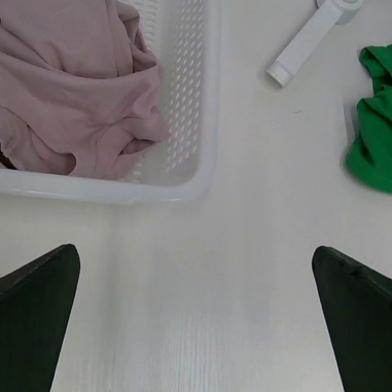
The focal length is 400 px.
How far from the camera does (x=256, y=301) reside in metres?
0.402

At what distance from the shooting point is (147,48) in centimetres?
44.2

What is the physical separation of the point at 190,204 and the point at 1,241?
181mm

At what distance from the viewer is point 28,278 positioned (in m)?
0.106

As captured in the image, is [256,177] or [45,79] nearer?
[45,79]

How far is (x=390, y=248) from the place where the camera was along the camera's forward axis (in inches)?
18.09

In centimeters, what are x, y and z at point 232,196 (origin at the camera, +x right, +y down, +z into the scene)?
(3.9, 0.1, 43.2)

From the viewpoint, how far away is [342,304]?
0.120 metres

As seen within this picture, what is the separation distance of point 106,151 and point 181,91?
0.305ft

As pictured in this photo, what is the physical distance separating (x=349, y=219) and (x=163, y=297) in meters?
0.233

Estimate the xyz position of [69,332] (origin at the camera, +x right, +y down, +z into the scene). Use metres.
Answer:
(-0.112, 0.121, 0.353)

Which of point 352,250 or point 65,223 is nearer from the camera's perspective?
point 65,223

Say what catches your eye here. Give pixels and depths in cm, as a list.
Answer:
- single white basket (194, 76): 37.1 cm

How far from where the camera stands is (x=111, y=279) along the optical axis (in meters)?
0.376

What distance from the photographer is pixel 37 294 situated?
0.360 feet

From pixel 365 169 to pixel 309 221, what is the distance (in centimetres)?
9.3

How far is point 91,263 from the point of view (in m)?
0.376

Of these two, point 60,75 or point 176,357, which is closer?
point 60,75
